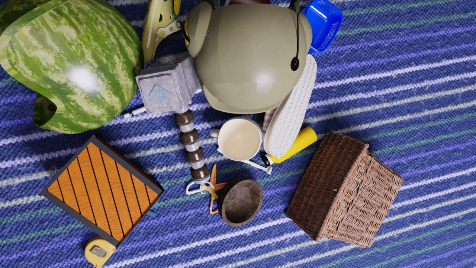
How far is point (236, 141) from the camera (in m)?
0.739
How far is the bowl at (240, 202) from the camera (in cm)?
82.4
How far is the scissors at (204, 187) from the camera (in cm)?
83.3
